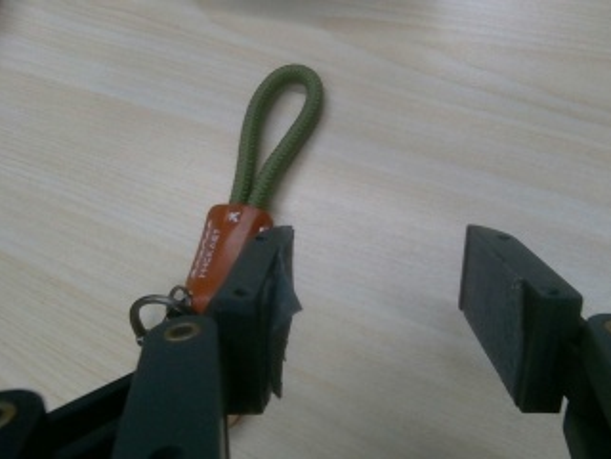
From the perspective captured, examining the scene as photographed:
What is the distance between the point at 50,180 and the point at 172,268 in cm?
7.7

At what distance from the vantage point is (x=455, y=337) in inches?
5.11

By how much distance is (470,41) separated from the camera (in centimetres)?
16.5

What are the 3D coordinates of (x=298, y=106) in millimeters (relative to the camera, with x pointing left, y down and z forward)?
(2, -51, 174)

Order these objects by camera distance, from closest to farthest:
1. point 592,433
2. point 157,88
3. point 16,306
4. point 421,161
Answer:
point 592,433 < point 421,161 < point 16,306 < point 157,88

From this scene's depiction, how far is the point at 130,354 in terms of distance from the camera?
0.508 ft

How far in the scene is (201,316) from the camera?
7.2 cm

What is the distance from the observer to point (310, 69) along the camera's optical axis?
6.70 inches

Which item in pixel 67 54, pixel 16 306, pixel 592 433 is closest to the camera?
pixel 592 433

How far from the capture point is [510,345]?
74 millimetres

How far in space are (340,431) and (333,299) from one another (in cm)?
4.2

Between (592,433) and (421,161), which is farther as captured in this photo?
(421,161)

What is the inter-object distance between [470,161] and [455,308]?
0.179 ft

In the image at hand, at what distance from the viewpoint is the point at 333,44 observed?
0.181 m

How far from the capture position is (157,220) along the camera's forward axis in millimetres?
171

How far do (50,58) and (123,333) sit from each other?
151 mm

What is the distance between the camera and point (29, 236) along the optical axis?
0.184m

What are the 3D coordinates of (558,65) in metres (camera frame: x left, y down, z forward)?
(-0.098, -0.064, 0.152)

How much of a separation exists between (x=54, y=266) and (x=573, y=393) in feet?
0.599

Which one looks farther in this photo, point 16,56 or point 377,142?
point 16,56

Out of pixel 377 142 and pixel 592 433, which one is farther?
pixel 377 142

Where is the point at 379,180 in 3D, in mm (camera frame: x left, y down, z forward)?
(-28, -18, 154)
